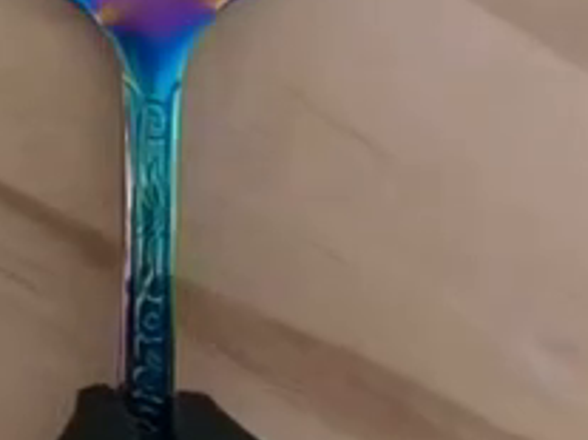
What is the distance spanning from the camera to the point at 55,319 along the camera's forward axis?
0.105 meters

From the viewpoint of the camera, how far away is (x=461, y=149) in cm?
11.8

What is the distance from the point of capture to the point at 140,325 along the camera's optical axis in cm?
10.3

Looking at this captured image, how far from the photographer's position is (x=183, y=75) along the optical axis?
10.7 centimetres

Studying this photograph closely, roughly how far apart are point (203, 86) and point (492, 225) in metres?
0.039

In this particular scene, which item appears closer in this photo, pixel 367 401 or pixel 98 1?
pixel 98 1

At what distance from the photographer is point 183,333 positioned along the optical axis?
4.34 inches

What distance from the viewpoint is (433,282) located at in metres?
0.119

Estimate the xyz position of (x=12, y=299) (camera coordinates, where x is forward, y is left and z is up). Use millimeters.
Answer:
(104, 32, -9)

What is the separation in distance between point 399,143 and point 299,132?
0.48 inches

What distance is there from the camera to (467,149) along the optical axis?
0.389 feet

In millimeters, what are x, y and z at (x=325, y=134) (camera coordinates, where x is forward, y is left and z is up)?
(113, -3, 10)

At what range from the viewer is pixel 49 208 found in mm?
104

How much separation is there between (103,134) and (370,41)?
3.3cm

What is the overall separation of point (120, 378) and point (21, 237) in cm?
2.0

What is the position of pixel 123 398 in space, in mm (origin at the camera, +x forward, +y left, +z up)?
(102, 19, -20)

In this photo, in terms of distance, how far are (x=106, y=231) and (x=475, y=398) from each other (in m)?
0.051

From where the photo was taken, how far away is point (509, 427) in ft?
0.406

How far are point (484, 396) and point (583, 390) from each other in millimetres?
13
